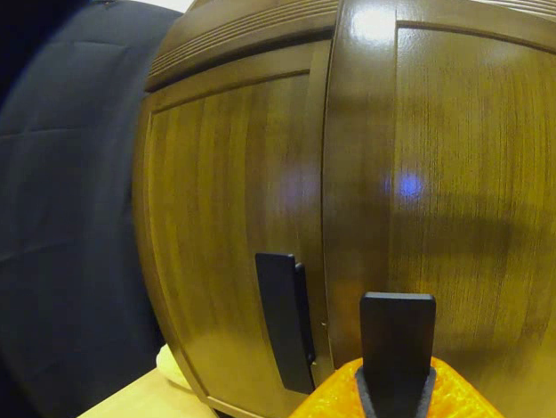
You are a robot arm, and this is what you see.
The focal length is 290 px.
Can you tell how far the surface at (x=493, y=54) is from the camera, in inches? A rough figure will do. 5 inches.
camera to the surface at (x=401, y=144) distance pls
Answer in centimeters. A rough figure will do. 15 centimeters.
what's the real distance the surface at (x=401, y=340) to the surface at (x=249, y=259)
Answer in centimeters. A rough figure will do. 16 centimeters.
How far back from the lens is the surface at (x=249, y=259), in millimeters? 239 millimeters.
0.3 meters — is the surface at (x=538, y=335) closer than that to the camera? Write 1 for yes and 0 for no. 1
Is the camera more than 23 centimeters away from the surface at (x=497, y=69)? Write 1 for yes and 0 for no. 0
